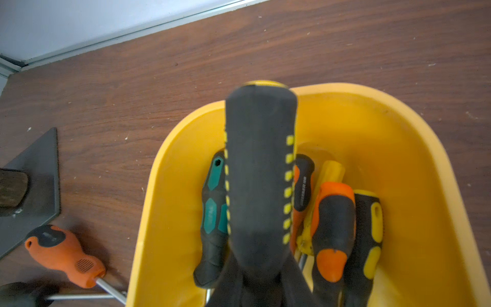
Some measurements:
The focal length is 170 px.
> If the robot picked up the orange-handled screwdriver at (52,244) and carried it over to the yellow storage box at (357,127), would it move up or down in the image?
Up
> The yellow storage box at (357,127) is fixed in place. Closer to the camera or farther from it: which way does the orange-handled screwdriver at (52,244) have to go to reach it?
Closer
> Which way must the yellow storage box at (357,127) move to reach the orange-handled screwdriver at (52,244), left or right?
Left
